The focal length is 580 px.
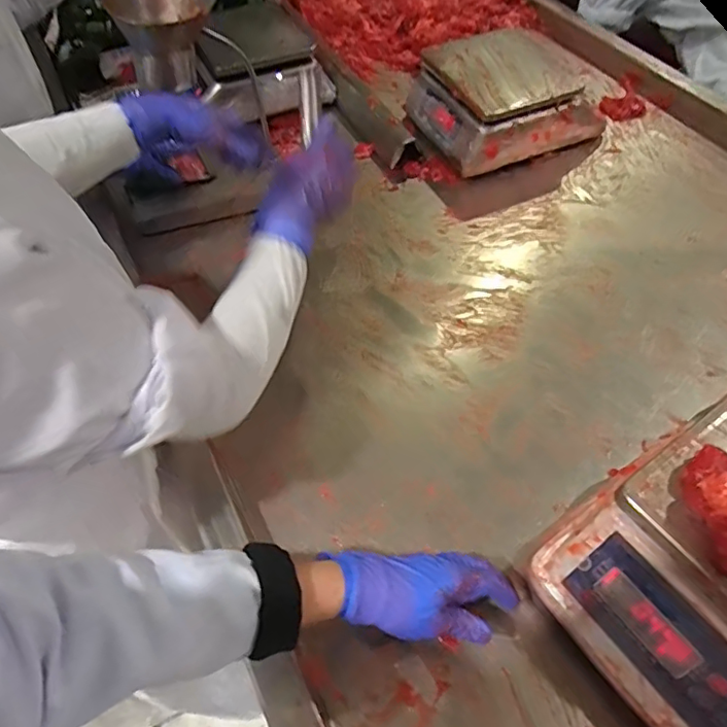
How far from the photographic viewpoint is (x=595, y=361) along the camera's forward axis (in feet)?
2.42

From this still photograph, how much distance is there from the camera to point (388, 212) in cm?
91.4

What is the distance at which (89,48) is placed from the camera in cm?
113.3

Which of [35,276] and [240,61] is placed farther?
[240,61]

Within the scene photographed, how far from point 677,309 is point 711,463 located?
1.308 feet

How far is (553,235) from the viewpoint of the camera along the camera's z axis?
87.2 centimetres

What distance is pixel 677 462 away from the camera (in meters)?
0.48

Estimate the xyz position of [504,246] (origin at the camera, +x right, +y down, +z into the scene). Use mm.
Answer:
(207, -172, 857)

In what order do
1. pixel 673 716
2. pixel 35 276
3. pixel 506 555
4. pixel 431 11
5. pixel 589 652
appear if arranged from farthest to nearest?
pixel 431 11 > pixel 506 555 > pixel 589 652 > pixel 673 716 > pixel 35 276

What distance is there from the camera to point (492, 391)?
705mm

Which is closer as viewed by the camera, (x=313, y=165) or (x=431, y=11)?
(x=313, y=165)

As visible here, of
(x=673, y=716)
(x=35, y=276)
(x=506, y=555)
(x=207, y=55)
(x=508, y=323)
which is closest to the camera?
(x=35, y=276)

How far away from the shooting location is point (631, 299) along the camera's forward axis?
2.632 feet

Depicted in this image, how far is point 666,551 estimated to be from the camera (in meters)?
0.46

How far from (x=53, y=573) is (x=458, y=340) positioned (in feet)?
1.74

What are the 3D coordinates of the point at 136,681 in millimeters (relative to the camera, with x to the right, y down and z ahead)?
(-140, 196, 358)

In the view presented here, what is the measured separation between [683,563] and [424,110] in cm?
80.1

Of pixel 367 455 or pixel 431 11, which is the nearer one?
pixel 367 455

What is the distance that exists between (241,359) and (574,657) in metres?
0.40

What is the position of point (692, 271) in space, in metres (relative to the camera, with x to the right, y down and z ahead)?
(0.466, -0.131, 0.823)

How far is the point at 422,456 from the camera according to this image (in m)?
0.65

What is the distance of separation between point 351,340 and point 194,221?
0.33 m

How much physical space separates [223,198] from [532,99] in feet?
1.63
